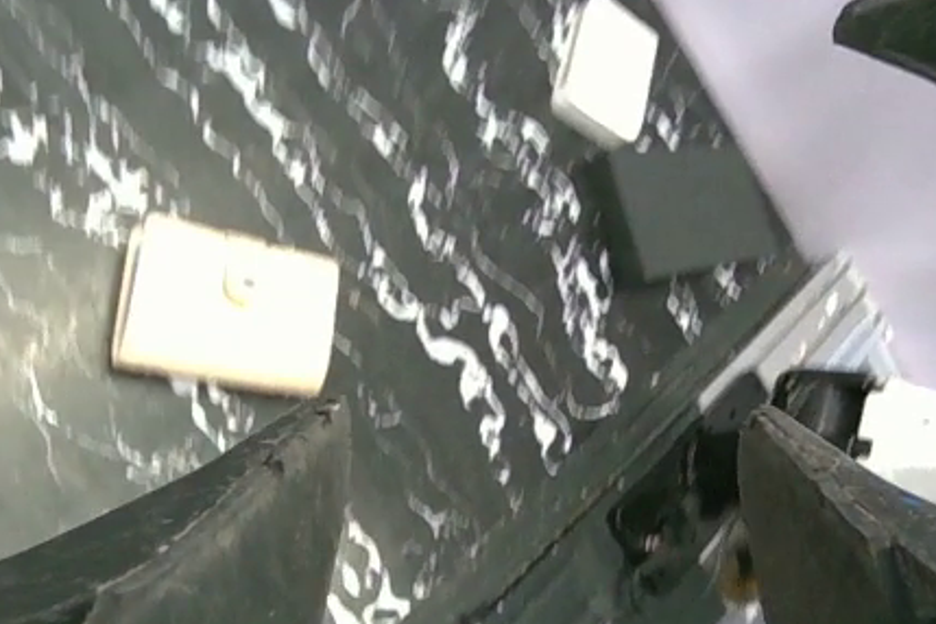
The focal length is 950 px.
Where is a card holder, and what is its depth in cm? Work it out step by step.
Location: (228, 304)
Endpoints: (120, 289), (333, 323)
Span in the image = sqrt((333 - 120)^2 + (323 - 289)^2) = 216 px
Physical span ≈ 10.8 cm
Depth = focal length * physical span / span in the image = 950 * 10.8 / 216 = 47.5 cm
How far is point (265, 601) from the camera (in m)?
0.107
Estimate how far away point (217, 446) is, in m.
0.487
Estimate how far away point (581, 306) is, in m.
0.669
